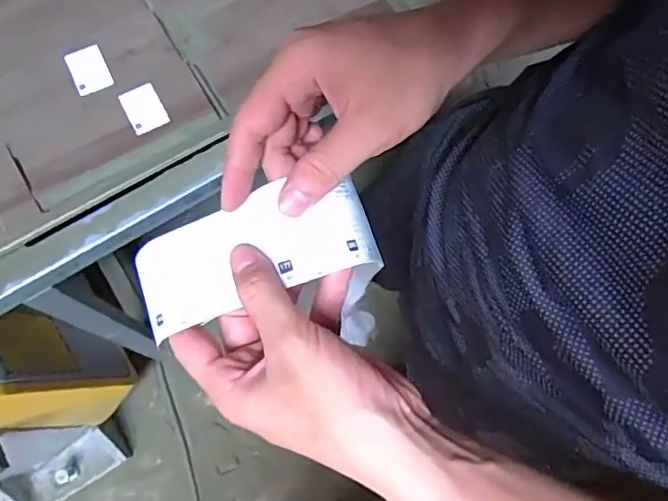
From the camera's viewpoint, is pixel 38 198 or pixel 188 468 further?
pixel 188 468

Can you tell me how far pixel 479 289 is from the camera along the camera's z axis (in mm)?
352

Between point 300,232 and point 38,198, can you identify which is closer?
point 300,232

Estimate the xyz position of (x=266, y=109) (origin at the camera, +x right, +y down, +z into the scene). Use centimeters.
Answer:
(-3.5, -7.3, 28.5)

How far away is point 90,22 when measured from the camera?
703mm

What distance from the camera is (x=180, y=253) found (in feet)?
1.069

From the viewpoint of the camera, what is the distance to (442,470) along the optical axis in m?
0.262

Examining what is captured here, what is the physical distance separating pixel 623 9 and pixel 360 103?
7.88 inches

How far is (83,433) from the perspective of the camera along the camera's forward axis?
1355 mm

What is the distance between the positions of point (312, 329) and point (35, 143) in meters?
0.532

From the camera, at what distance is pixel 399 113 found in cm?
28.0

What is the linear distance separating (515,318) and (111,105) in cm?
55.2

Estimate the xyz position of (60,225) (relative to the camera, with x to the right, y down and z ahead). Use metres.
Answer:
(-0.323, -0.030, 0.658)

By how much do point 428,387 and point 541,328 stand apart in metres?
0.199

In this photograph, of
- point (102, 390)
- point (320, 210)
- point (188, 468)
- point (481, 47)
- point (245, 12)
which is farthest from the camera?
point (188, 468)

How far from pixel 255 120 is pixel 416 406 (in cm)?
17.2

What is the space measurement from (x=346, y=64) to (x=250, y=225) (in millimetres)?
104

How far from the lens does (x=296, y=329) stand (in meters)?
0.269

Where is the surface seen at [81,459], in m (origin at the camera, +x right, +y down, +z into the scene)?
(-0.610, 0.506, 1.343)

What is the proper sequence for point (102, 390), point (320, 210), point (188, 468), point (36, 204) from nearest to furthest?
point (320, 210), point (36, 204), point (102, 390), point (188, 468)

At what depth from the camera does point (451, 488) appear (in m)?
0.261

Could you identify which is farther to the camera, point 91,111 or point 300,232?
point 91,111

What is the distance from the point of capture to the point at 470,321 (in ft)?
1.219
